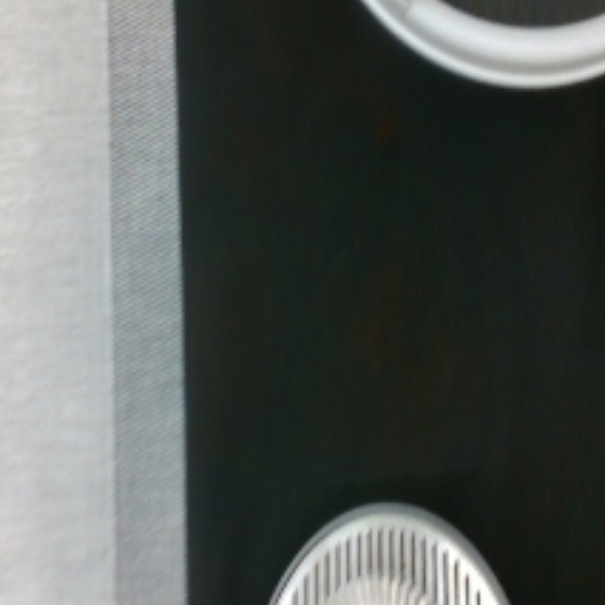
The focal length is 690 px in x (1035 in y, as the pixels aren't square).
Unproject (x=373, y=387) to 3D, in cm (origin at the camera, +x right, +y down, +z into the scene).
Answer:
(4.1, 3.3, 40.5)

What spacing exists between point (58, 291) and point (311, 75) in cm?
17.3

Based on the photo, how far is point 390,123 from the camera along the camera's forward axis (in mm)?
416

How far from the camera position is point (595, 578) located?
1.281ft

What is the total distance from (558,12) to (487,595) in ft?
0.725

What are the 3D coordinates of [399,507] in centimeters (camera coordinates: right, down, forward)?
(5.2, 7.4, 37.6)

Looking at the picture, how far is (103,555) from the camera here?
405 millimetres

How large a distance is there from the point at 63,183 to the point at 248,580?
0.628 feet

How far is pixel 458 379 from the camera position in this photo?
40.3cm

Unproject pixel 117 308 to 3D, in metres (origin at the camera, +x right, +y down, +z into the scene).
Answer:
(-0.109, 0.002, 0.416)

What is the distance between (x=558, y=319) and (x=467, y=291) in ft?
0.172

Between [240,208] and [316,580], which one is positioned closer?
[316,580]

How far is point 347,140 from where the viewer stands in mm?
417

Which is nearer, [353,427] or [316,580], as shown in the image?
[316,580]

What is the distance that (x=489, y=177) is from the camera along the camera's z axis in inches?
16.16

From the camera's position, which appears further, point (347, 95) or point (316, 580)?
point (347, 95)

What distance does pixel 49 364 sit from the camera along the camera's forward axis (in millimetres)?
415

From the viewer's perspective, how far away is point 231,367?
409 millimetres

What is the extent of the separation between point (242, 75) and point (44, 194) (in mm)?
128

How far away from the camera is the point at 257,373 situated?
408 mm
